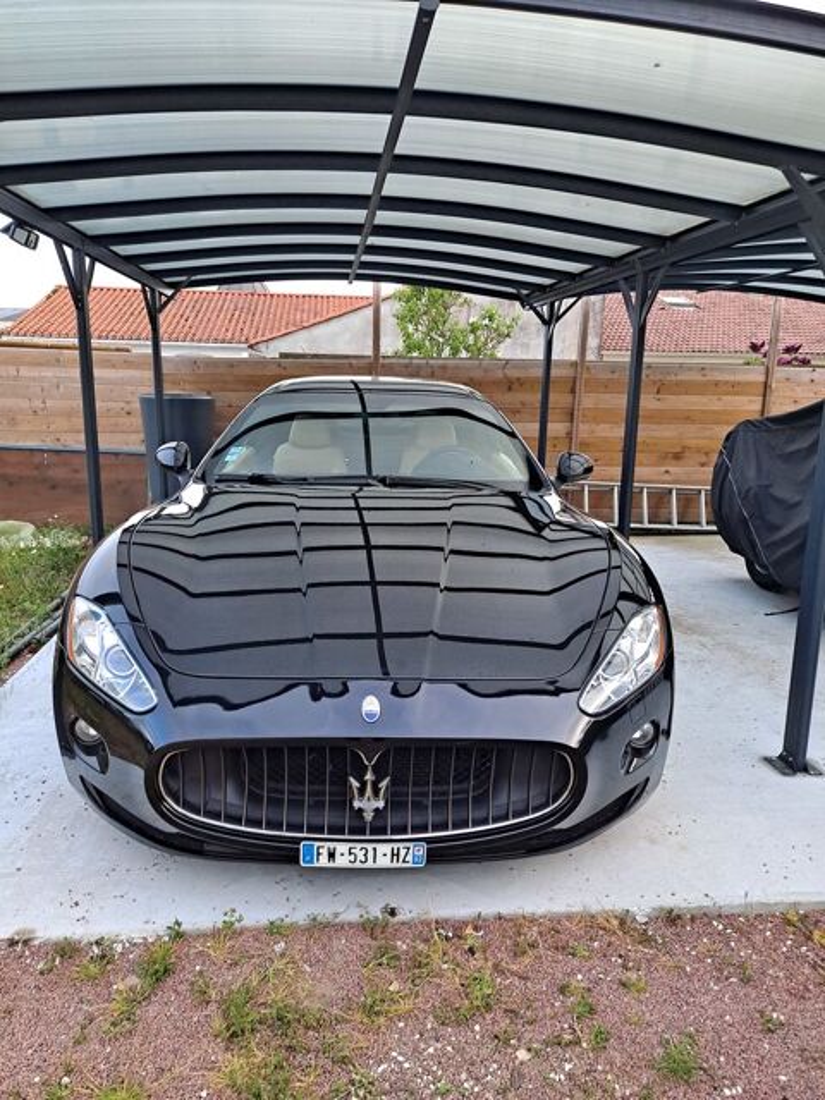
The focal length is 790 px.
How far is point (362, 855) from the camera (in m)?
1.768
